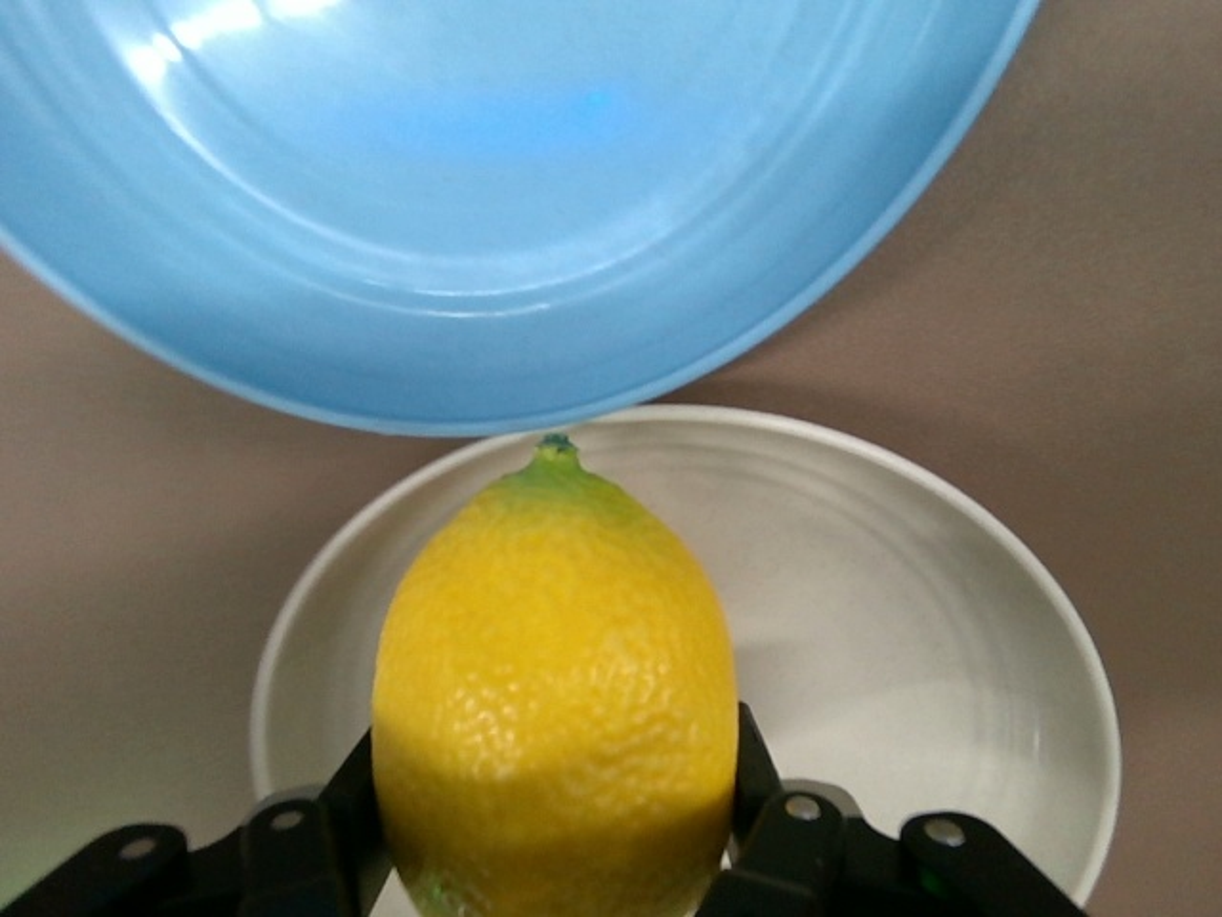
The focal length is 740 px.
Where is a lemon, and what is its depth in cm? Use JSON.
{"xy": [558, 698], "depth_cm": 10.4}
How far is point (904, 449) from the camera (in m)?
0.151
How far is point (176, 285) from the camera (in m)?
0.129
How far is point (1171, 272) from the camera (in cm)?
13.4
